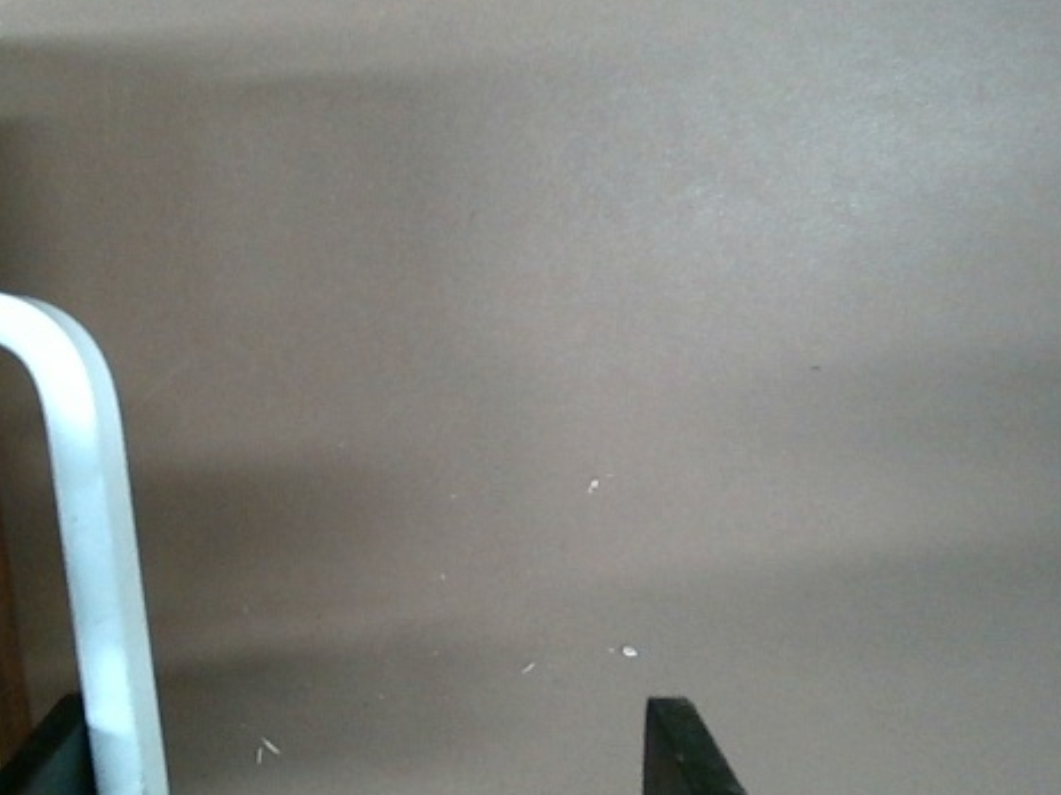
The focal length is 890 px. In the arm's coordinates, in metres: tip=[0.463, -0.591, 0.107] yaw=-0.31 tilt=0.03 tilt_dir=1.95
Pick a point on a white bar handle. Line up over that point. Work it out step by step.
White bar handle: pixel (49, 342)
Spot straight below the gripper: (416, 584)
Gap right in the picture ≈ -0.046 m
Gap up in the picture ≈ 0.077 m
Picture right, in the arm's axes = (cos(yaw), sin(yaw)) = (cos(-0.31), sin(-0.31)) = (0.952, -0.305)
Picture up, in the arm's axes = (-sin(yaw), cos(yaw)) = (0.305, 0.952)
Move = gap right × picture right + gap up × picture up = -0.046 × (0.952, -0.305) + 0.077 × (0.305, 0.952) = (-0.020, 0.087) m
Target = tip + move = (0.463, -0.591) + (-0.020, 0.087) = (0.443, -0.504) m
Distance to move = √((-0.020)² + 0.087²) = 0.089 m
Already lined up (within 0.02 m)? 0.089 ≥ 0.02, so no
